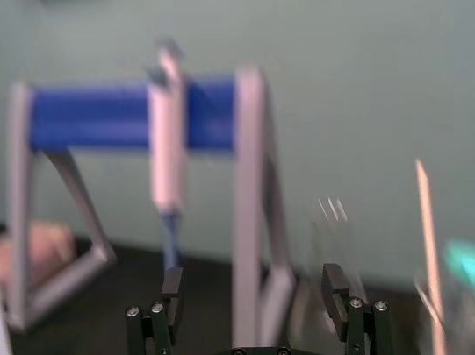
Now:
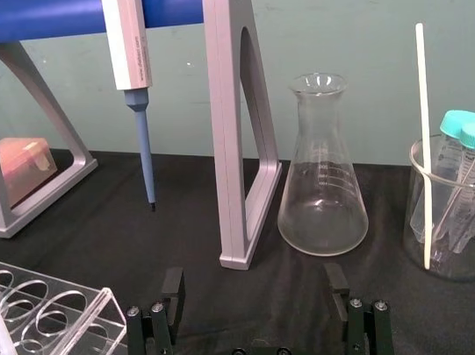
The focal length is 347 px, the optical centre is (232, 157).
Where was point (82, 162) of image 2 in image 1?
[103, 257]
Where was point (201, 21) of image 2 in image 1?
[233, 154]
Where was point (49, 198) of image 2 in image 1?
[68, 291]
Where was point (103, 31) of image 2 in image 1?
[146, 152]
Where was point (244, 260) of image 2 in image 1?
out of view
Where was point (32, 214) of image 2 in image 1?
[51, 307]
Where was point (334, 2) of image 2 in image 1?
[343, 119]
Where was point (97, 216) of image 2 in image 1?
[113, 314]
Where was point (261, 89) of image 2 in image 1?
[278, 205]
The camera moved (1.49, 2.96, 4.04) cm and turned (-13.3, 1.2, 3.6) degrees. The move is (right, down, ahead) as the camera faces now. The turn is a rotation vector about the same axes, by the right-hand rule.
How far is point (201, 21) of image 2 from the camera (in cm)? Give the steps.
Match in image 1: (233, 154)
Lens distortion: small
With the camera's turn undone = (233, 154) rotated by (13.3, -1.2, -3.6) degrees = (223, 72)
Parallax in y = 72 - 21 = 51 px
Pixels from centre = 72 - 157 = -85 px
Depth = (focal length · move down - pixels from centre · move ahead) / parallax = (347 · 2.96 - (-85) · 4.04) / 51 = (1027.12 - (-343.4)) / 51 = 1370.52 / 51 = 26.9 cm
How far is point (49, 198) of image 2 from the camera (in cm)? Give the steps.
Match in image 1: (68, 291)
Lens distortion: small
With the camera's turn undone = (68, 291) rotated by (13.3, -1.2, -3.6) degrees = (75, 215)
Parallax in x = 75 - 49 = 26 px
Pixels from centre = 75 - 232 = -157 px
Depth = (focal length · move right - pixels from centre · move ahead) / parallax = (347 · 1.49 - (-157) · 4.04) / 26 = (517.03 - (-634.28)) / 26 = 1151.31 / 26 = 44.3 cm
